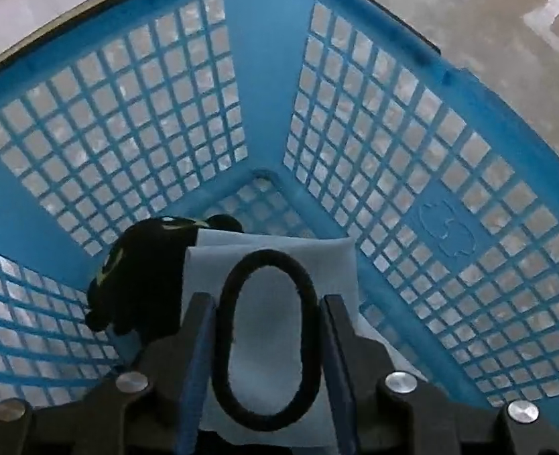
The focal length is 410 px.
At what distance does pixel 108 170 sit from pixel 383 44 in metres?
0.127

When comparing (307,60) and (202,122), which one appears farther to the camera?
(202,122)

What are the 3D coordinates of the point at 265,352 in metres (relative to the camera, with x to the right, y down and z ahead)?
(-0.005, 0.046, 0.147)

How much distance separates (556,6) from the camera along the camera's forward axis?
0.346 metres

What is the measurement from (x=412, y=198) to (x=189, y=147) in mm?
109

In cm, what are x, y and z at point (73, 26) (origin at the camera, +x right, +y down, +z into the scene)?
(-7.3, -7.0, 12.0)

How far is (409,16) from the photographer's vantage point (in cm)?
30.9

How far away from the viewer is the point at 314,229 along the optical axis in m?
0.228

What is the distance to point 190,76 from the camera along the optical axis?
0.165 meters

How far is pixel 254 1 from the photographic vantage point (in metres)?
0.148

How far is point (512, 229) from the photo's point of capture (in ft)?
0.406

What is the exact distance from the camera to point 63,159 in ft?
0.491

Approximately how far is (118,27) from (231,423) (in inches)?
5.88

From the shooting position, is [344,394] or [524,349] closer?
[344,394]

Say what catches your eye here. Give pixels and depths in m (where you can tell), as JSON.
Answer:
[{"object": "light blue cloth", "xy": [264, 276]}, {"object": "blue lattice laundry basket", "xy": [395, 29], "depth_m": 0.122}]

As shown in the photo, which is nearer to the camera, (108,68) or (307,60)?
(108,68)

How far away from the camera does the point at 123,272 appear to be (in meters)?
0.167

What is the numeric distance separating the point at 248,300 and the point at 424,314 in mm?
99
